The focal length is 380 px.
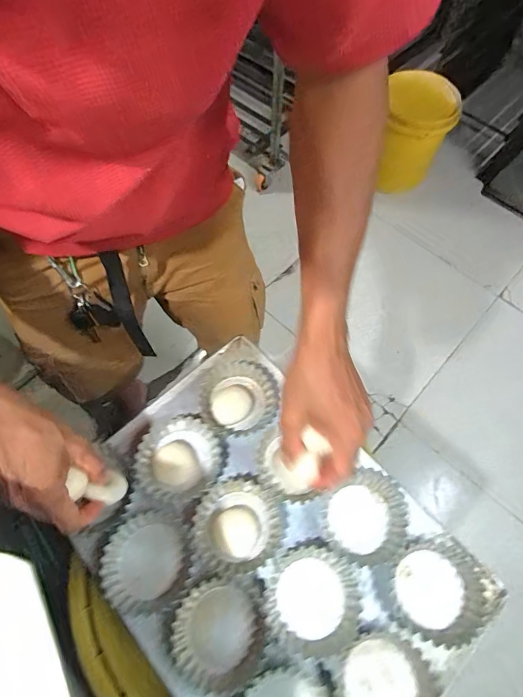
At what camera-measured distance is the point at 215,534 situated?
446 mm

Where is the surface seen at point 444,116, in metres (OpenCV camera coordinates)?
(0.588, -0.742, 1.223)

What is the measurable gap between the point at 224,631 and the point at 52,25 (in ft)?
1.699

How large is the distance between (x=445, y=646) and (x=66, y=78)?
1.881 ft

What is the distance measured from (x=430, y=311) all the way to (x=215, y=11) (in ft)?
4.178

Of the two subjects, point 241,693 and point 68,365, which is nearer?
point 241,693

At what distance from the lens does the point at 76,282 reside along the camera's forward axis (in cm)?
50.3

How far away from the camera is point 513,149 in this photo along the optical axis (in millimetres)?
1595

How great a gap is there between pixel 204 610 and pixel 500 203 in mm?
1673

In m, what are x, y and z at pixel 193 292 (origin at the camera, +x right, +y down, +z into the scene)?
(-0.108, -0.089, 0.611)

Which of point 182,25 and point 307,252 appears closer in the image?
point 182,25

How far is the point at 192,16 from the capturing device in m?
0.187

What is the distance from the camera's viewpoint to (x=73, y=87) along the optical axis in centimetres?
20.0

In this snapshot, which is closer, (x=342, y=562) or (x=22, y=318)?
(x=342, y=562)

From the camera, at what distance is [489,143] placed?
151.6cm

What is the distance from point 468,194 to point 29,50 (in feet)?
5.727

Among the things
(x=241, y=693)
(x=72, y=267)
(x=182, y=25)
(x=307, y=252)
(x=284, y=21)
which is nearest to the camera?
(x=182, y=25)

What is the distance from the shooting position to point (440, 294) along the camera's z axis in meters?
1.314

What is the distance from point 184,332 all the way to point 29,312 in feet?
2.582

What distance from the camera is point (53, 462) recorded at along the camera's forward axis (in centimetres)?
35.3

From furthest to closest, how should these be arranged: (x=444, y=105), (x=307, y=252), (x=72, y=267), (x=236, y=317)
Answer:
(x=444, y=105) → (x=236, y=317) → (x=72, y=267) → (x=307, y=252)

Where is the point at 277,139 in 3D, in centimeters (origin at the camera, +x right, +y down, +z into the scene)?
(5.6, -72.0, 131.4)

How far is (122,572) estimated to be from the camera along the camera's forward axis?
43.1cm
